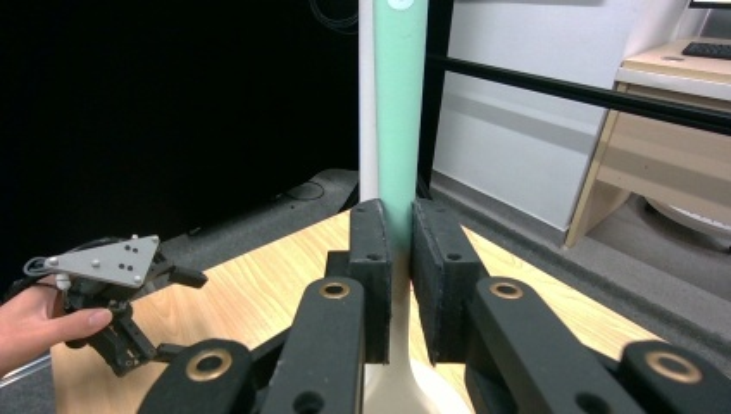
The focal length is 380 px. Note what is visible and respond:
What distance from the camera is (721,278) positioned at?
1.39 meters

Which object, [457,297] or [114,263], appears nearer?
[457,297]

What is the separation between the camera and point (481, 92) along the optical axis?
1.59 m

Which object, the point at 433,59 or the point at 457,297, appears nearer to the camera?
the point at 457,297

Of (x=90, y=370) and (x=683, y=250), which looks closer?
(x=90, y=370)

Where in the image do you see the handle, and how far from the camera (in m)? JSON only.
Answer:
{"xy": [400, 112], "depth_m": 0.088}

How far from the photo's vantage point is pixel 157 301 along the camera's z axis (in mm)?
524

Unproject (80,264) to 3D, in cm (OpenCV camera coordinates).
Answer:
(-24.3, 5.0, 31.8)

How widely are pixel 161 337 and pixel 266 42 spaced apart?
1.18m

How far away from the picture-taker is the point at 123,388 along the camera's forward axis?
1.338 ft

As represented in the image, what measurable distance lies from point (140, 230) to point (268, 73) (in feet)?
2.48

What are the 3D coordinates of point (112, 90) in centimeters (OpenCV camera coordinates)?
(-75.9, -34.9, 112.0)

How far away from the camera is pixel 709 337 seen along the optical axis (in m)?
1.17

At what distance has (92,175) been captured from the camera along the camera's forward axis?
1190mm

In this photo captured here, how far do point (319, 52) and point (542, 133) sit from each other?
0.94 metres

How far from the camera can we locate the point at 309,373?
0.05 metres

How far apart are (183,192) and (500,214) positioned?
53.66 inches

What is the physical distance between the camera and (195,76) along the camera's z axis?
1.26 meters
